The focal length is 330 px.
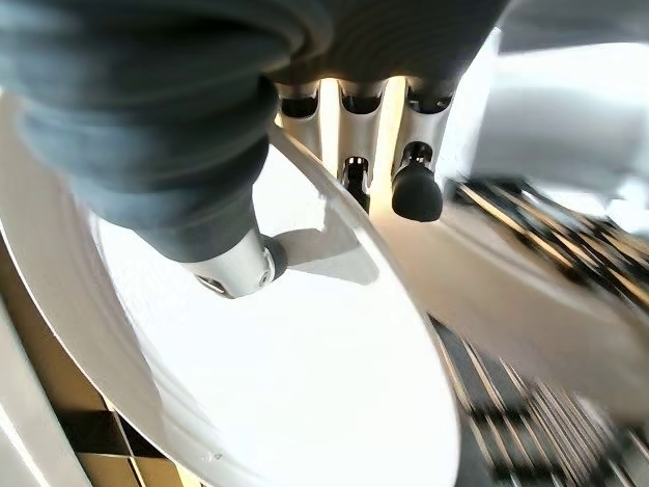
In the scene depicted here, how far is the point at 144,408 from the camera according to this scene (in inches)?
7.48

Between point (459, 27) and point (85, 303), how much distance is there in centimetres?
21.3

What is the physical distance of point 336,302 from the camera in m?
0.14

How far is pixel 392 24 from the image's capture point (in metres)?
0.07

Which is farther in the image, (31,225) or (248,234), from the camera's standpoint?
(31,225)

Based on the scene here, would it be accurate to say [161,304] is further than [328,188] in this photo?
Yes

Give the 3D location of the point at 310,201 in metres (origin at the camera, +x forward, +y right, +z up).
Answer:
(0.118, -0.005, 0.015)

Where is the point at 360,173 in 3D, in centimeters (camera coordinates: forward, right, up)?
(14.4, 1.5, 3.0)

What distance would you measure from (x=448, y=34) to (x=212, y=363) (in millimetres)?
184

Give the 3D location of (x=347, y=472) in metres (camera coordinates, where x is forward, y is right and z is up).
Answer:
(0.176, 0.013, -0.126)

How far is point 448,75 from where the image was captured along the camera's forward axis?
0.09 m

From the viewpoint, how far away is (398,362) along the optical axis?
0.13m

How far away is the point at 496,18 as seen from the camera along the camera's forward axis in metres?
0.07

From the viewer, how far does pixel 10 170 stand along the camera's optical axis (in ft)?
0.50

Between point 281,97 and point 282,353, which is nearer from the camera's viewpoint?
point 281,97

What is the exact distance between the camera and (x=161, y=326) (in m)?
0.19

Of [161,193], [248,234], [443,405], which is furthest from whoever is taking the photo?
[443,405]

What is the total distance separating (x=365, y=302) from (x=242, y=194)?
0.07 meters

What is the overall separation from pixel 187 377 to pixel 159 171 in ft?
0.58

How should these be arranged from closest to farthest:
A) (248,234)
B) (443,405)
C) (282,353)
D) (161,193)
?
(161,193), (248,234), (443,405), (282,353)

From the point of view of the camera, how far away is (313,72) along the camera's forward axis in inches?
3.25

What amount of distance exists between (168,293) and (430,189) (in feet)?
0.47

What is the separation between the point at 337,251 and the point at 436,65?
0.212 ft
